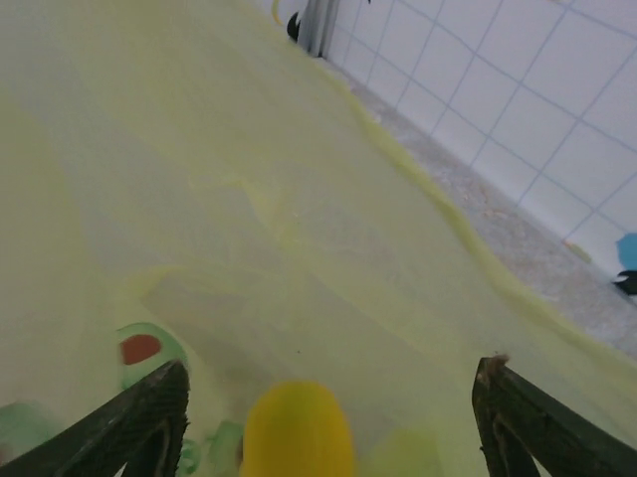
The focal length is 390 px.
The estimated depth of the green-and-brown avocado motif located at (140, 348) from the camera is 0.255m.
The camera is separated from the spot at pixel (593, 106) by 0.394m.
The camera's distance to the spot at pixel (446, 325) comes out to 0.328m.
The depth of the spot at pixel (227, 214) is 0.359m.
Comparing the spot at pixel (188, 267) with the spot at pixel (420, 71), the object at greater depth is the spot at pixel (420, 71).
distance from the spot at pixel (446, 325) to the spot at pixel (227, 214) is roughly 0.217m
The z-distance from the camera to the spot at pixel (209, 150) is 0.414m.
